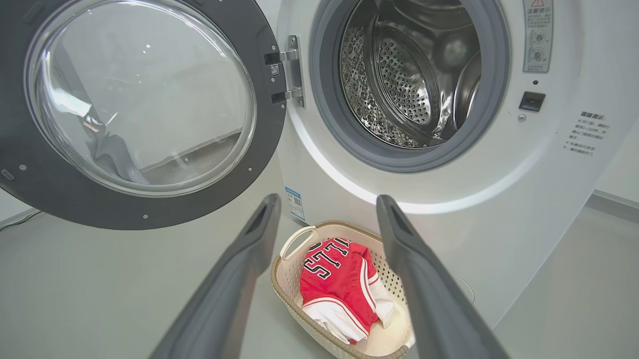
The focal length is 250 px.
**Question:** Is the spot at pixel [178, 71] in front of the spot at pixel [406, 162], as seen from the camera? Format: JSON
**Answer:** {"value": true}

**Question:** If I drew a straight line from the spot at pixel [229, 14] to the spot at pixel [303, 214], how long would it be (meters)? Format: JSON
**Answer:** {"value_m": 0.503}

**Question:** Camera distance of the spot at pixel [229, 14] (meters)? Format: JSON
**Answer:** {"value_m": 0.370}

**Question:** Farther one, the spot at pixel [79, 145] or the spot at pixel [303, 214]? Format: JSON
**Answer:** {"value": "spot at pixel [303, 214]"}

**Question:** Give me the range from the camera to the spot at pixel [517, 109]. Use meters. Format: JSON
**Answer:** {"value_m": 0.289}

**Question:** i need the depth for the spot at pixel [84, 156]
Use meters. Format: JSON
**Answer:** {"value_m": 0.301}

